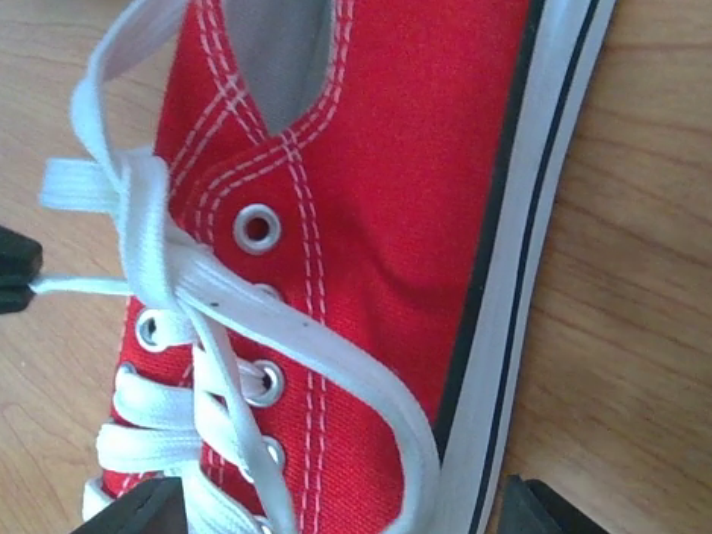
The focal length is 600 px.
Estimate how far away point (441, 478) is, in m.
0.107
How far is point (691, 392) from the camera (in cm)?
10.5
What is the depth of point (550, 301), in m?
0.123
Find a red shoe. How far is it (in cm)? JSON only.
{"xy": [372, 102], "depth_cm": 11.3}
